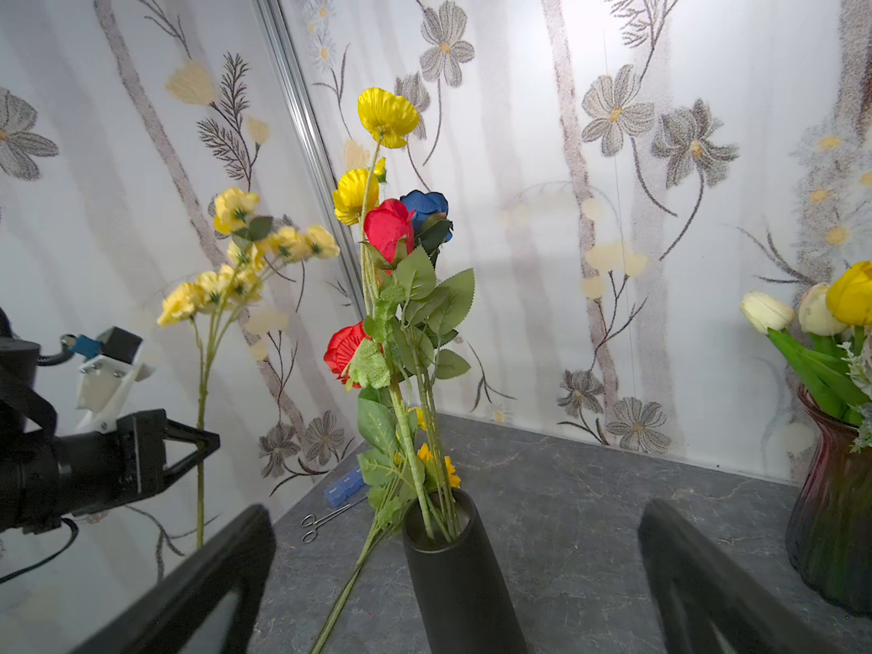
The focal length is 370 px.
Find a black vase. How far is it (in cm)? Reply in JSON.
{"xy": [457, 577], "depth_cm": 31.9}
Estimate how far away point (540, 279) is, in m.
0.656
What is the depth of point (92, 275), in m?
0.552
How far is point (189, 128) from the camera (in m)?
0.646
